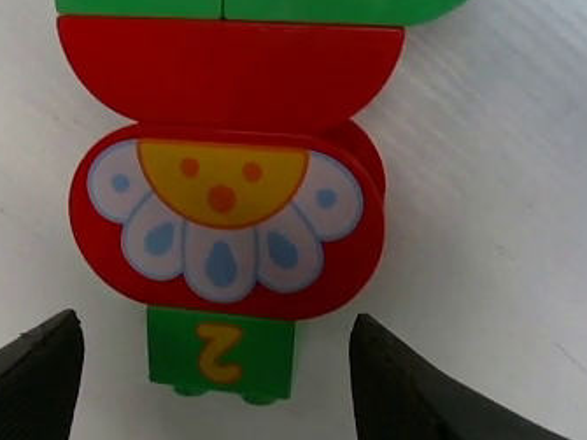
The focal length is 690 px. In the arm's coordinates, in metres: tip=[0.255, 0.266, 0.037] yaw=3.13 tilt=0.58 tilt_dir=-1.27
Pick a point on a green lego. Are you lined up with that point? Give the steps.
Green lego: pixel (200, 353)
Going straight down, the gripper lands at: (213, 330)
Gap right in the image ≈ -0.001 m
Gap up in the image ≈ -0.003 m
Image right, in the arm's axes = (cos(yaw), sin(yaw)) = (cos(3.13), sin(3.13)) = (-1.000, 0.012)
Image up, in the arm's axes = (-sin(yaw), cos(yaw)) = (-0.012, -1.000)
Move = gap right × image right + gap up × image up = -0.001 × (-1.000, 0.012) + (-0.003) × (-0.012, -1.000) = (0.001, 0.003) m
Goal = tip + move = (0.255, 0.266) + (0.001, 0.003) = (0.256, 0.269) m
Length of the move = √(0.001² + 0.003²) = 0.003 m
Lined up (within 0.02 m)? 0.003 < 0.02, so yes
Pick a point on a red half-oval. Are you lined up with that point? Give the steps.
Red half-oval: pixel (184, 72)
Going straight down, the gripper lands at: (213, 330)
Gap right in the image ≈ -0.003 m
Gap up in the image ≈ 0.055 m
Image right, in the arm's axes = (cos(yaw), sin(yaw)) = (cos(3.13), sin(3.13)) = (-1.000, 0.012)
Image up, in the arm's axes = (-sin(yaw), cos(yaw)) = (-0.012, -1.000)
Move = gap right × image right + gap up × image up = -0.003 × (-1.000, 0.012) + 0.055 × (-0.012, -1.000) = (0.002, -0.055) m
Goal = tip + move = (0.255, 0.266) + (0.002, -0.055) = (0.257, 0.211) m
Length of the move = √(0.002² + (-0.055)²) = 0.055 m
Lined up (within 0.02 m)? 0.055 ≥ 0.02, so no
